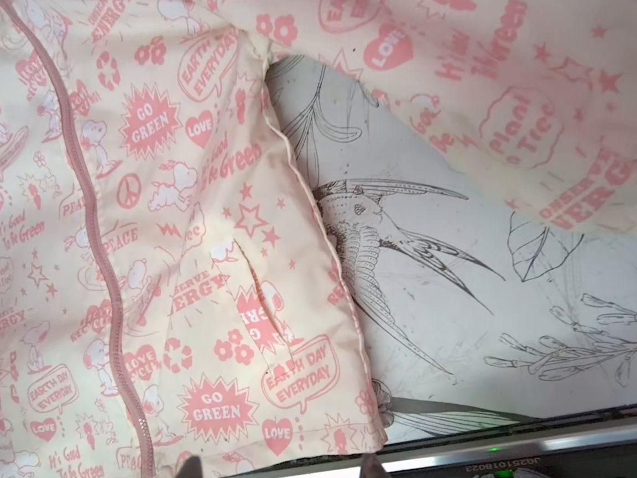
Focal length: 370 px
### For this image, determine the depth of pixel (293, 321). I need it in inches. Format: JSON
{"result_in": 11}

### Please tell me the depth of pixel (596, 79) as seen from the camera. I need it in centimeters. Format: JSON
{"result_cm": 22}

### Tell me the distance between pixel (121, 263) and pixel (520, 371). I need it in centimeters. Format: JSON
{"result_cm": 33}

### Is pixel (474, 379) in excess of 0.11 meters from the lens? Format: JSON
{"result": true}

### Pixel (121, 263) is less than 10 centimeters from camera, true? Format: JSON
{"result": false}

